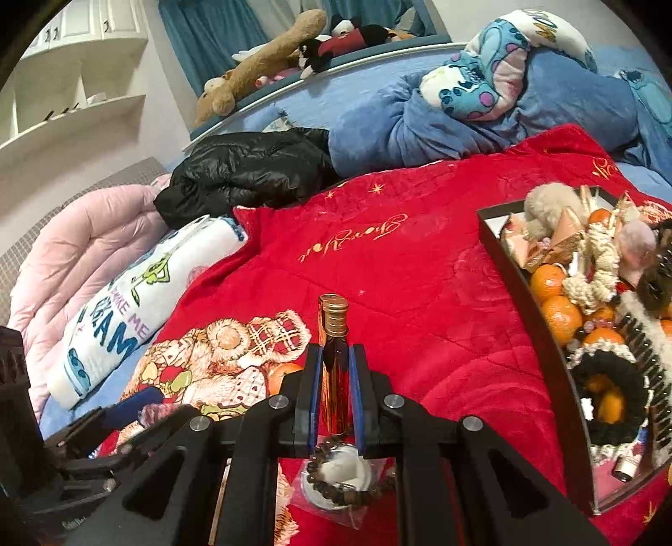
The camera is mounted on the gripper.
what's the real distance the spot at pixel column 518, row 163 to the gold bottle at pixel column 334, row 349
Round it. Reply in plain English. Estimated: 52 cm.
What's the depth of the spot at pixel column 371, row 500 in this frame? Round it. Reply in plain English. The camera is 12 cm from the spot at pixel column 371, row 500.
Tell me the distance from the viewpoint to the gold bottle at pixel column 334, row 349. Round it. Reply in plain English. Close to 12 cm.
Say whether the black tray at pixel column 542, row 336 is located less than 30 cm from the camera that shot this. yes
